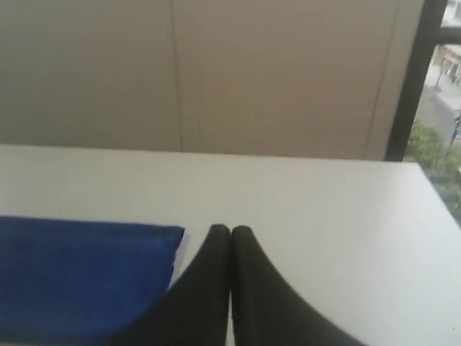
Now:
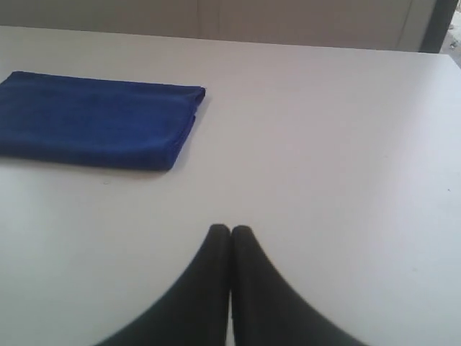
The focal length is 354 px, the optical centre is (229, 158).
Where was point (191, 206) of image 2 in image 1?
out of view
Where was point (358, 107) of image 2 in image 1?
[335, 242]
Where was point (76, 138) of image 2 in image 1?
[49, 309]
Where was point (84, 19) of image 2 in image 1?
[66, 131]
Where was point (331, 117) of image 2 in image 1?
[310, 257]
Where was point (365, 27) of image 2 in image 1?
[336, 135]
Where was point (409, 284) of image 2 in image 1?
out of view
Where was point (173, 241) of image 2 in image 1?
out of view
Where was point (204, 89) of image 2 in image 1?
[183, 229]
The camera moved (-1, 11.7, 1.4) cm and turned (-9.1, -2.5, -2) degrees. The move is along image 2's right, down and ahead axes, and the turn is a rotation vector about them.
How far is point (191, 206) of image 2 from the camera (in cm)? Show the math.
Same point in image 1: out of view, so can't triangulate
Estimated depth ≈ 34.2 cm
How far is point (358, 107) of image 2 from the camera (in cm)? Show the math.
Same point in image 1: (335, 242)
Lens distortion: small
With the camera's turn undone = (335, 242) rotated by (9.1, 2.5, 2) degrees = (347, 189)
Parallax in y = 189 - 107 = 82 px
Pixels from centre = 189 - 158 = 31 px
Depth = (focal length * move down - pixels from centre * move ahead) / parallax = (354 * 11.7 - 31 * 1.4) / 82 = (4141.8 - 43.4) / 82 = 4098.4 / 82 = 50.0 cm
